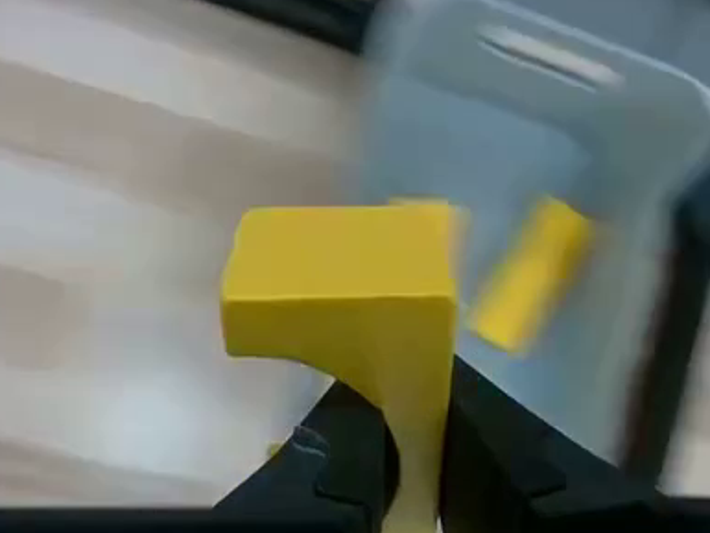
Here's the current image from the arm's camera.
<question>What depth would a depth sensor at the camera report for pixel (530, 59)? Give it in inches.</question>
<answer>9.7 inches.</answer>
<question>What's the z-distance of pixel (616, 56) from the camera? Give it in inches.</question>
<answer>9.1 inches.</answer>
<question>Say how far pixel (377, 235) is from pixel (308, 465). Give it in inches.</question>
<answer>1.5 inches.</answer>
<question>How far is pixel (616, 56) to pixel (552, 26)? Give it in inches.</question>
<answer>1.2 inches.</answer>
<question>distance from camera to pixel (532, 211)? Give it in inches.</question>
<answer>12.1 inches.</answer>
<question>Looking at this photo, is pixel (220, 343) farther from the camera than pixel (552, 26)?</question>
<answer>Yes.</answer>
<question>What's the camera's distance to pixel (377, 235)? Give it in inches.</question>
<answer>3.6 inches.</answer>
